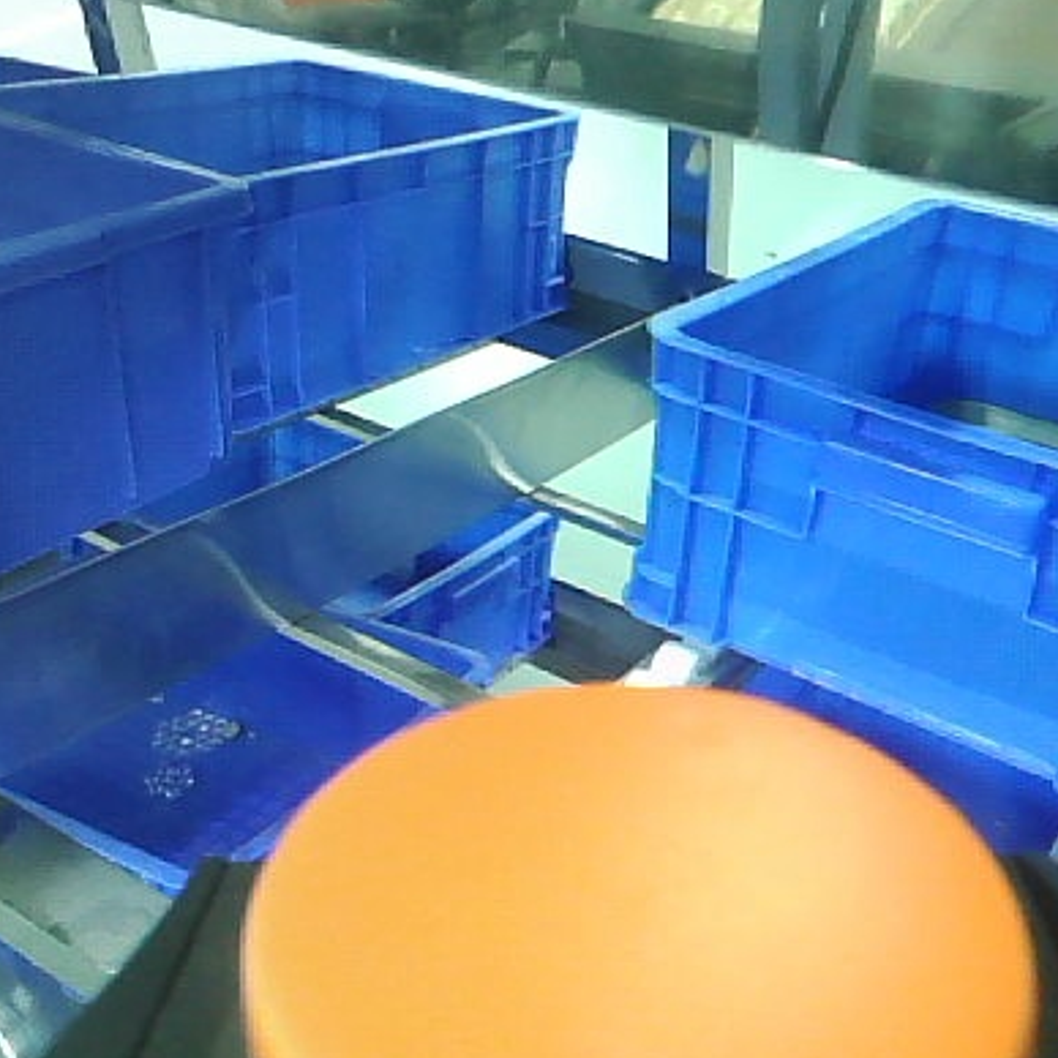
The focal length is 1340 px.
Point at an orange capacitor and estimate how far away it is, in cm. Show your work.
Pixel: (639, 991)
Edge pixels: (244, 988), (1034, 988)
Apparent span = 1034 - 244 = 790 px
Real span ≈ 4.7 cm
Distance from the camera = focal length × real span / apparent span = 1340 × 4.7 / 790 = 8.0 cm
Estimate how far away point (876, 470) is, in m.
0.618
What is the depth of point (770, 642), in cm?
69.3
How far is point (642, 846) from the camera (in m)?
0.086
